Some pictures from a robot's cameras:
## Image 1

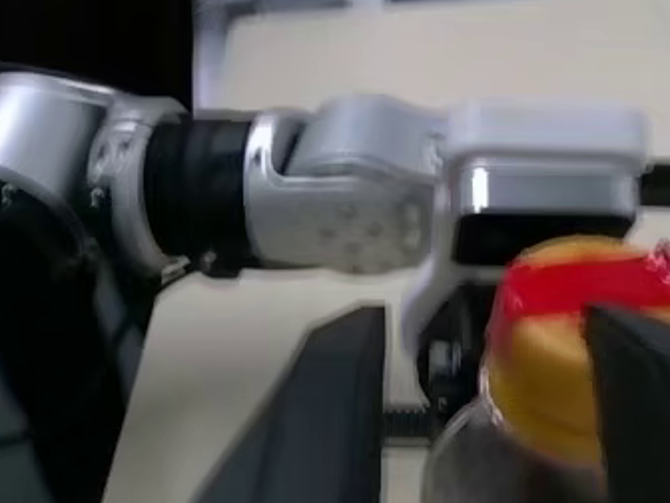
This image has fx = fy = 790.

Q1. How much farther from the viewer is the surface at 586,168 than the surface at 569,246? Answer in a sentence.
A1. The front-to-back separation from the surface at 569,246 back to the surface at 586,168 is 9.8 cm.

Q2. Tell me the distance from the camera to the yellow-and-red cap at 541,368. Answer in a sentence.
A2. The range from the camera to the yellow-and-red cap at 541,368 is 8.8 cm.

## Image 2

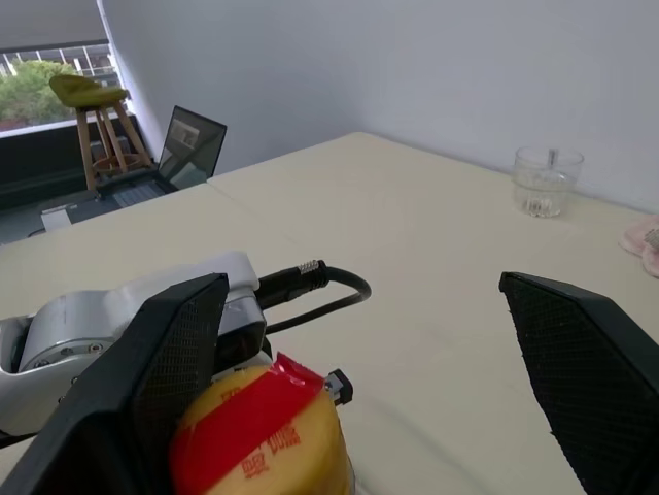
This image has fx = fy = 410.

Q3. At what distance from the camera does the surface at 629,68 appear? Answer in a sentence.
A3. From where the picture was taken, the surface at 629,68 is about 48.8 cm away.

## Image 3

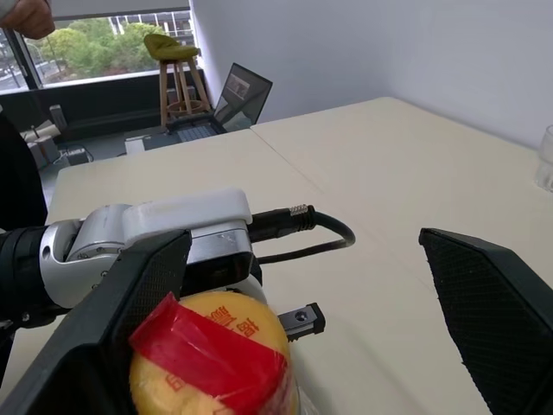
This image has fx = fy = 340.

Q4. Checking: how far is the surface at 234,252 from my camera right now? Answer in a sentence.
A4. From where the picture was taken, the surface at 234,252 is about 13.3 cm away.

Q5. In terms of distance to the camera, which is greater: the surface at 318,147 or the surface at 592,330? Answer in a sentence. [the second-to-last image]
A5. From the camera's viewpoint, the farther of the surface at 318,147 and the surface at 592,330 is the surface at 318,147.

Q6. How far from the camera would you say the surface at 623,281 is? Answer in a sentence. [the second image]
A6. In camera coordinates, the surface at 623,281 has a depth of 42.3 cm.

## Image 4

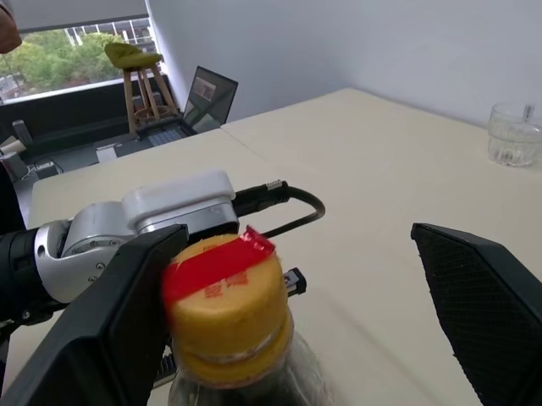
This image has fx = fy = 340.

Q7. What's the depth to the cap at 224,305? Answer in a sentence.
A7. The cap at 224,305 lies at roughly 7.1 cm from the camera.

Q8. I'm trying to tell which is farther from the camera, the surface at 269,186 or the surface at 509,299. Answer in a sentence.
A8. Of the surface at 269,186 and the surface at 509,299, the one sitting further away is the surface at 269,186.

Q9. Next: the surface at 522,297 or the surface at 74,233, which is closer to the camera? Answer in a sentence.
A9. Of the surface at 522,297 and the surface at 74,233, the lower depth value goes to the surface at 522,297.

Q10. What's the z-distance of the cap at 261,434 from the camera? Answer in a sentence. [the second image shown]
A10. The camera depth at the cap at 261,434 is 7.1 cm.

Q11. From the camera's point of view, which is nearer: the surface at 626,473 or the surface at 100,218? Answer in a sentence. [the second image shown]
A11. Between the surface at 626,473 and the surface at 100,218, the one more in the foreground is the surface at 626,473.

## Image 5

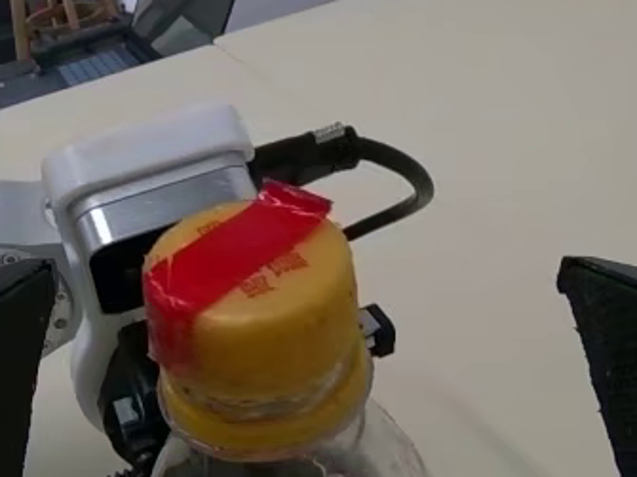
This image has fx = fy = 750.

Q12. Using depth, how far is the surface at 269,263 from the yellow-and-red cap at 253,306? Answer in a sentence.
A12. Between the surface at 269,263 and the yellow-and-red cap at 253,306, the distance is 0.8 cm.

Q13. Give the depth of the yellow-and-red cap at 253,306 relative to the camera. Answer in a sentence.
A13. The yellow-and-red cap at 253,306 appears at a camera distance of 9.0 cm.

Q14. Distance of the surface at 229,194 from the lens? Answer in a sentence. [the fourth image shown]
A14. The z-distance from the camera to the surface at 229,194 is 15.3 cm.

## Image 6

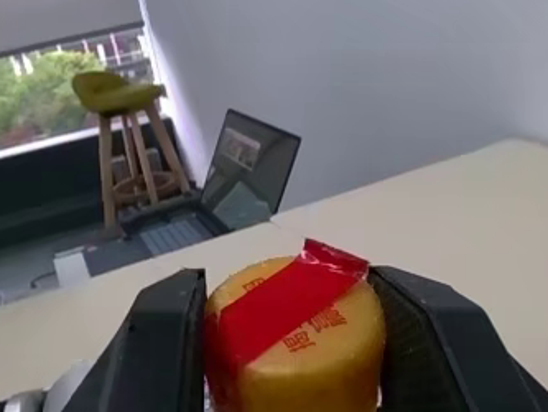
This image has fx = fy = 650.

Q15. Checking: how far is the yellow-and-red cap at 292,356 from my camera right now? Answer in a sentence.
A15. From the viewpoint of this photo, the yellow-and-red cap at 292,356 is 8.5 cm away.

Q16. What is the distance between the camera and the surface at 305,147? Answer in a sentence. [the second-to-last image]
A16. The surface at 305,147 lies at roughly 19.2 cm from the camera.

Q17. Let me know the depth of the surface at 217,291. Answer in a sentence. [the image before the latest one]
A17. The surface at 217,291 has a depth from the camera of 9.2 cm.

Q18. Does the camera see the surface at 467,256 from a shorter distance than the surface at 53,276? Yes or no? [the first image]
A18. Yes.

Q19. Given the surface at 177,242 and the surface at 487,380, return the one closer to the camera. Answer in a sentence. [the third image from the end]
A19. Of the surface at 487,380 and the surface at 177,242, the one nearer the lens is the surface at 487,380.

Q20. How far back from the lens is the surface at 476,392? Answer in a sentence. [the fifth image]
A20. The camera is separated from the surface at 476,392 by 35.8 cm.

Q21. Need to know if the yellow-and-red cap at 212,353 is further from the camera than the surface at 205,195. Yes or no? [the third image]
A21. No.

